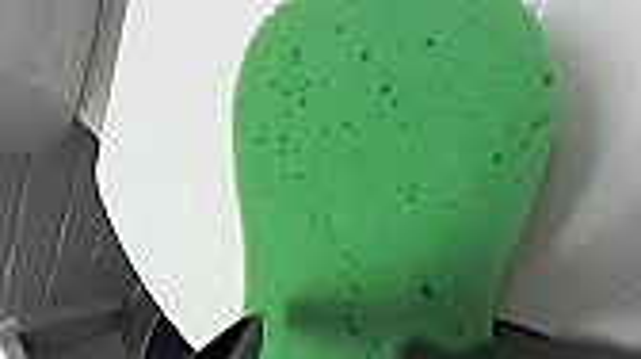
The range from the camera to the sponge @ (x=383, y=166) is 10.8 centimetres.
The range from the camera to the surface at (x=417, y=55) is 10.0 centimetres.
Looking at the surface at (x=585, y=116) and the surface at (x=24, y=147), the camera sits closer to the surface at (x=585, y=116).
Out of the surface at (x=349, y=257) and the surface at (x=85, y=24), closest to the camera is the surface at (x=349, y=257).
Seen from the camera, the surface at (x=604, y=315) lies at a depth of 12.6 centimetres.
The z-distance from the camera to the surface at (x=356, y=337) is 11.6 centimetres.
